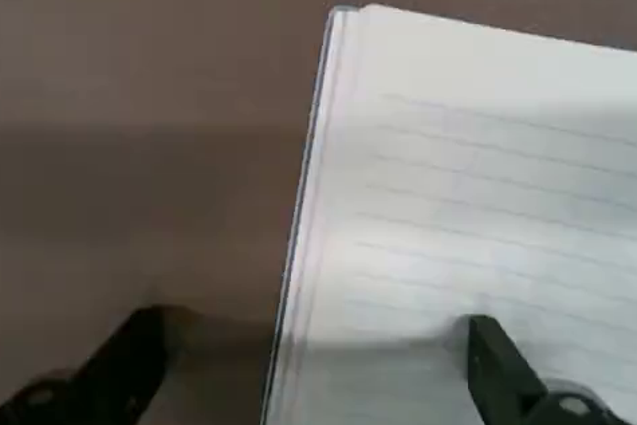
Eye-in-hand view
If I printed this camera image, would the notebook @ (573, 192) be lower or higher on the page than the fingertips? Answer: higher
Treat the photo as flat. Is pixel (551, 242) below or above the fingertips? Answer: above
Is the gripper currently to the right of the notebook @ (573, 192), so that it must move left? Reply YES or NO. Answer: NO
